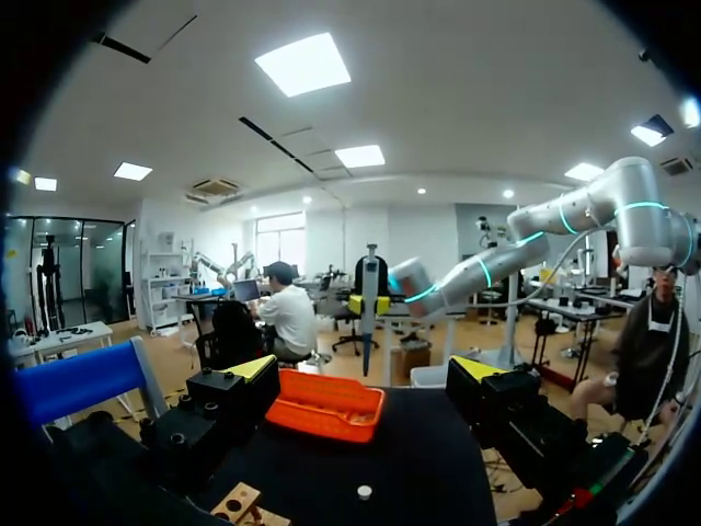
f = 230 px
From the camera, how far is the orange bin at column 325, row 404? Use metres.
0.55 m

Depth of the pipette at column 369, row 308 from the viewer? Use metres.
0.36 m

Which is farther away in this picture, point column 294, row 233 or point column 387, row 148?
Point column 294, row 233

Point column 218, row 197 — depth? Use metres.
4.04 m

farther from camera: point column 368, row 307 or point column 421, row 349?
Point column 421, row 349

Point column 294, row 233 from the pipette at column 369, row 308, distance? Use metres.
5.47 m

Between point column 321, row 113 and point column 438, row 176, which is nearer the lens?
Point column 321, row 113

